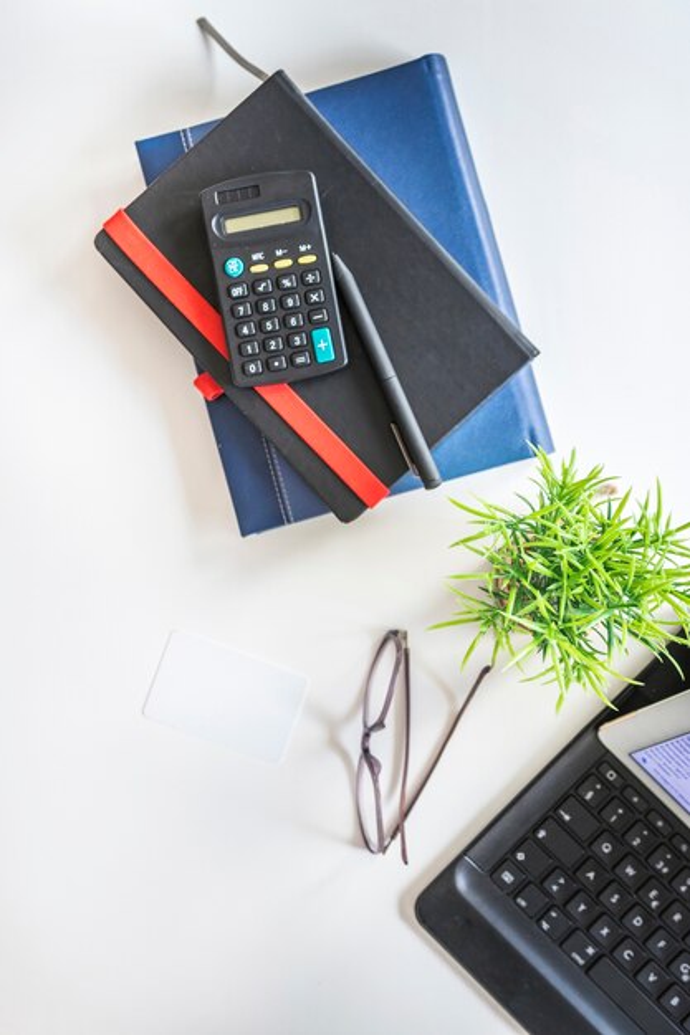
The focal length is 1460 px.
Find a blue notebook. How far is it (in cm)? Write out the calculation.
Position in the image: (452, 214)
Edges: (326, 511), (419, 58)
Apparent size = sqrt((419 - 326)**2 + (511 - 58)**2) = 462 px
Actual size ~ 26.4 cm
Depth = focal length * actual size / apparent size = 1460 * 26.4 / 462 = 83.4 cm
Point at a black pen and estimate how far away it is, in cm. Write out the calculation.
Position in the image: (388, 381)
Edges: (335, 253), (434, 488)
Apparent size = sqrt((434 - 335)**2 + (488 - 253)**2) = 255 px
Actual size ~ 14.0 cm
Depth = focal length * actual size / apparent size = 1460 * 14.0 / 255 = 80.2 cm
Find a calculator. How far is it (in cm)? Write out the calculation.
Position in the image: (273, 278)
Edges: (255, 174), (292, 381)
Apparent size = sqrt((292 - 255)**2 + (381 - 174)**2) = 210 px
Actual size ~ 11.5 cm
Depth = focal length * actual size / apparent size = 1460 * 11.5 / 210 = 80.0 cm
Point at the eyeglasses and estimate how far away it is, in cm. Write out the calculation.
Position in the image: (374, 723)
Edges: (379, 853), (402, 632)
Apparent size = sqrt((402 - 379)**2 + (853 - 632)**2) = 222 px
Actual size ~ 13.2 cm
Depth = focal length * actual size / apparent size = 1460 * 13.2 / 222 = 86.8 cm
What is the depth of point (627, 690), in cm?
85.3
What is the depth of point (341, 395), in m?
0.816
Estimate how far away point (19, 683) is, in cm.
87.1
